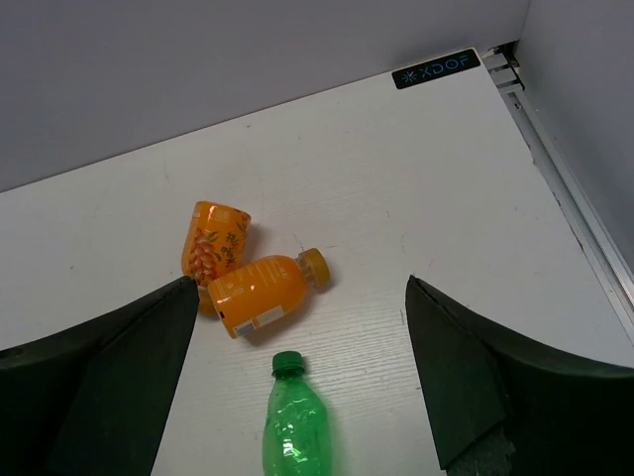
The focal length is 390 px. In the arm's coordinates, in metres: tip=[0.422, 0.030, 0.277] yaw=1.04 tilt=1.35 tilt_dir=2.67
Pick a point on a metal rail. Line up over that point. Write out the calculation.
Metal rail: at (570, 198)
Going straight down, the gripper lands at: (374, 376)
Error right in the picture ≈ 0.220 m
Error up in the picture ≈ 0.179 m
Picture right, in the arm's axes = (cos(yaw), sin(yaw)) = (cos(1.04), sin(1.04)) = (0.506, 0.862)
Picture up, in the arm's axes = (-sin(yaw), cos(yaw)) = (-0.862, 0.506)
Move = error right × picture right + error up × picture up = 0.220 × (0.506, 0.862) + 0.179 × (-0.862, 0.506) = (-0.043, 0.280) m
Target = tip + move = (0.422, 0.030) + (-0.043, 0.280) = (0.379, 0.310) m
Length of the move = √((-0.043)² + 0.280²) = 0.283 m
Already lined up (within 0.02 m)? 0.283 ≥ 0.02, so no
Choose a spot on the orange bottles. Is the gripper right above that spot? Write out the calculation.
Orange bottles: at (215, 243)
Going straight down, the gripper lands at: (374, 376)
Error right in the picture ≈ -0.152 m
Error up in the picture ≈ 0.127 m
Picture right, in the arm's axes = (cos(yaw), sin(yaw)) = (cos(1.04), sin(1.04)) = (0.506, 0.862)
Picture up, in the arm's axes = (-sin(yaw), cos(yaw)) = (-0.862, 0.506)
Move = error right × picture right + error up × picture up = -0.152 × (0.506, 0.862) + 0.127 × (-0.862, 0.506) = (-0.186, -0.067) m
Target = tip + move = (0.422, 0.030) + (-0.186, -0.067) = (0.236, -0.037) m
Length of the move = √((-0.186)² + (-0.067)²) = 0.198 m
Lined up (within 0.02 m)? 0.198 ≥ 0.02, so no
